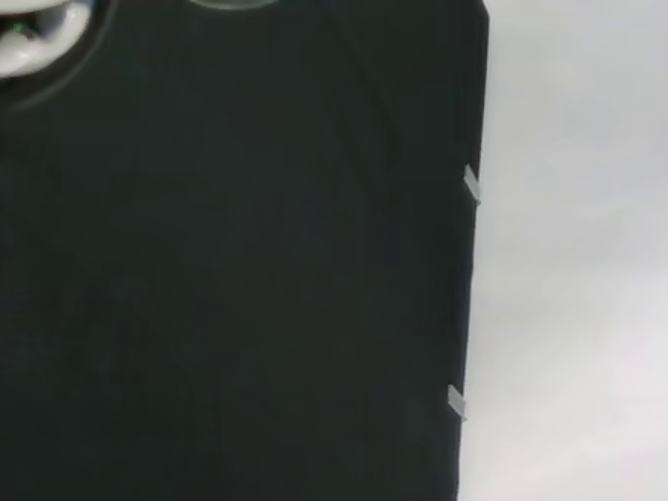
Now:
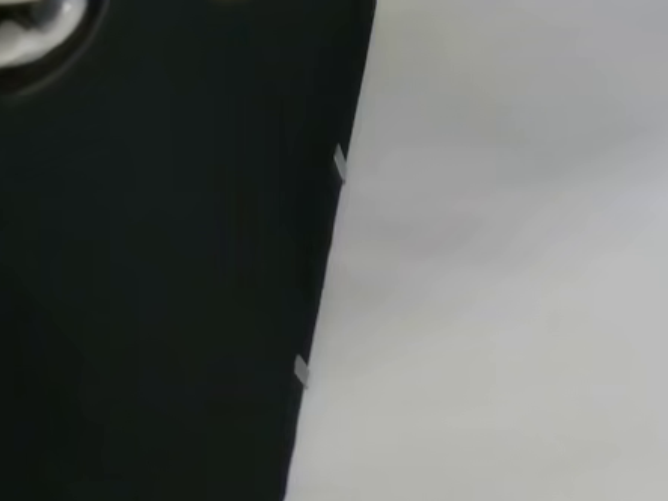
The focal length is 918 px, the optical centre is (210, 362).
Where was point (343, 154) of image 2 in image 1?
[473, 174]
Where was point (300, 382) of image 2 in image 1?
[457, 414]
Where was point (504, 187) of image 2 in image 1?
[655, 183]
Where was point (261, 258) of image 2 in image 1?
[397, 288]
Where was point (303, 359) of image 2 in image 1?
[457, 390]
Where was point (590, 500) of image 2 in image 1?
out of view
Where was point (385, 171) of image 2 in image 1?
[520, 185]
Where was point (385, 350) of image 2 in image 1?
[545, 371]
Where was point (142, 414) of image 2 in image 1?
[288, 456]
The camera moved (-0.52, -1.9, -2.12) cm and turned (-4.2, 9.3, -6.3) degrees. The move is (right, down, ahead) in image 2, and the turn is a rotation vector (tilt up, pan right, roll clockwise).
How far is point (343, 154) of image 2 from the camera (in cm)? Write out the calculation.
Match in image 1: (473, 174)
Lens distortion: small
Without the rotation = (473, 174) rotated by (4.2, -9.3, 6.3) degrees = (343, 132)
Shift in y = 132 - 154 = -22 px
Pixels from centre = 132 - 362 = -230 px
Depth = (focal length * move down - pixels from centre * move ahead) / shift = (918 * (-1.9) - (-230) * (-2.12)) / (-22) = (-1744.2 - 487.6) / (-22) = -2231.8 / (-22) = 101.4 cm
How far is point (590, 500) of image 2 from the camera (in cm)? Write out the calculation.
Match in image 1: out of view, so can't triangulate
Estimated depth ≈ 78.5 cm
